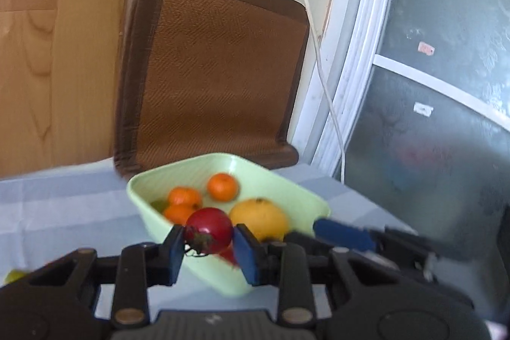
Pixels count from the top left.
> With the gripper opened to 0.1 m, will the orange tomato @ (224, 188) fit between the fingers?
Yep.
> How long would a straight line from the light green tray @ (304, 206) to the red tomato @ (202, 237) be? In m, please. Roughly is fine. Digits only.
0.21
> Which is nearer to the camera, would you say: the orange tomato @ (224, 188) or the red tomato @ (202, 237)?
red tomato
